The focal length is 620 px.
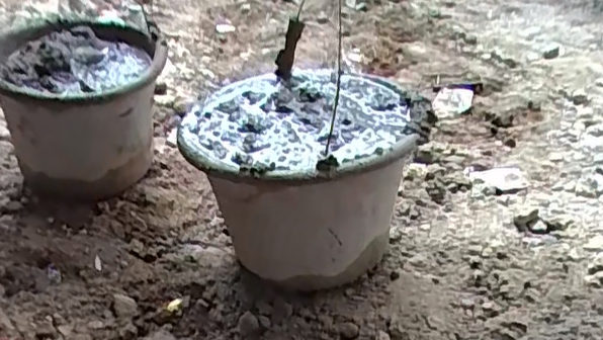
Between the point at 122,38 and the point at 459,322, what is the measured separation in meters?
0.659

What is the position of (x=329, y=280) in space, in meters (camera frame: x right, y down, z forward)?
(0.034, 0.134, 0.750)

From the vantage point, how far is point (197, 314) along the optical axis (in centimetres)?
74.5

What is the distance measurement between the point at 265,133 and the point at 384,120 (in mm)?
152

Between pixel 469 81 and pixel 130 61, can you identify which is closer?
pixel 130 61

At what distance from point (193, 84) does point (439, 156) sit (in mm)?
514

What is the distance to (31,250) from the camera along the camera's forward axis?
809 millimetres

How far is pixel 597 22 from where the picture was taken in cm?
172.0

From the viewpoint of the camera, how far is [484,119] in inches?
48.18

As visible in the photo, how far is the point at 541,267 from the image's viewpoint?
2.652 ft

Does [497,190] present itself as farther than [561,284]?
Yes

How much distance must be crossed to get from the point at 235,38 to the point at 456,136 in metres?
0.702

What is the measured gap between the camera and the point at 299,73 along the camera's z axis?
893 mm

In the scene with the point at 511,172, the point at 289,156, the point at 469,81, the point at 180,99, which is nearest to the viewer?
the point at 289,156

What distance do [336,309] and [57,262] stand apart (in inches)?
14.31

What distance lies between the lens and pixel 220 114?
0.754 metres

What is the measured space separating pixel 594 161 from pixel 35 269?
34.96 inches

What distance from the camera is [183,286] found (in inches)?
30.60

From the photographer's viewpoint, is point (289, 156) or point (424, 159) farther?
point (424, 159)

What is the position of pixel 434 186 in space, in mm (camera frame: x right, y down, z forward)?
(206, 26, 958)

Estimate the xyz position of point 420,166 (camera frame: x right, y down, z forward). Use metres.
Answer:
(0.197, -0.006, 1.028)

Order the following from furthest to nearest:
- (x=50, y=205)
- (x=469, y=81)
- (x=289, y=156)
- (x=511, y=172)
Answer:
(x=469, y=81), (x=511, y=172), (x=50, y=205), (x=289, y=156)

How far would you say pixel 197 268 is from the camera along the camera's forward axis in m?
0.797
